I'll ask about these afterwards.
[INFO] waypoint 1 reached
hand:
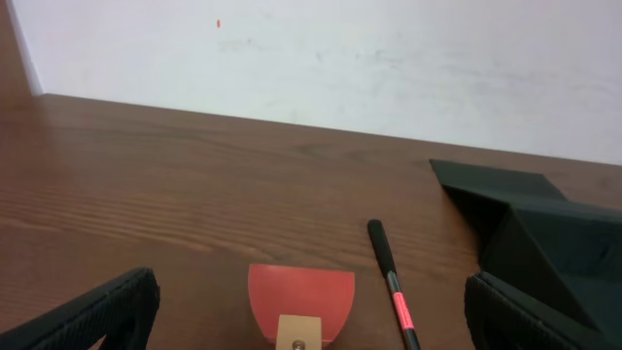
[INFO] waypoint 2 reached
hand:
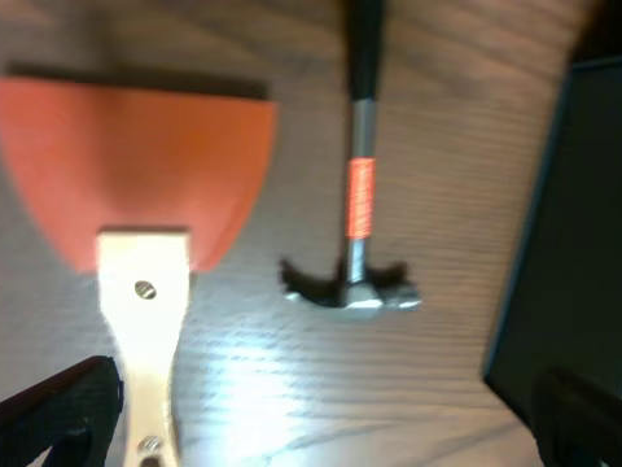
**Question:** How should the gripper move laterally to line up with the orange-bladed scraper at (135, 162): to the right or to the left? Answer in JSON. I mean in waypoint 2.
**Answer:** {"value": "left"}

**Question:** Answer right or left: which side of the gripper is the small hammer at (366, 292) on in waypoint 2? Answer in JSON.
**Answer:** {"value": "right"}

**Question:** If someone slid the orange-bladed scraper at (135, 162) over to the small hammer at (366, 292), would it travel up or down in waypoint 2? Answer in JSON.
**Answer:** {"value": "down"}

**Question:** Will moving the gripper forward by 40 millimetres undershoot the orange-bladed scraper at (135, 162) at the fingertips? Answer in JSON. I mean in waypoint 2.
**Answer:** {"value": true}

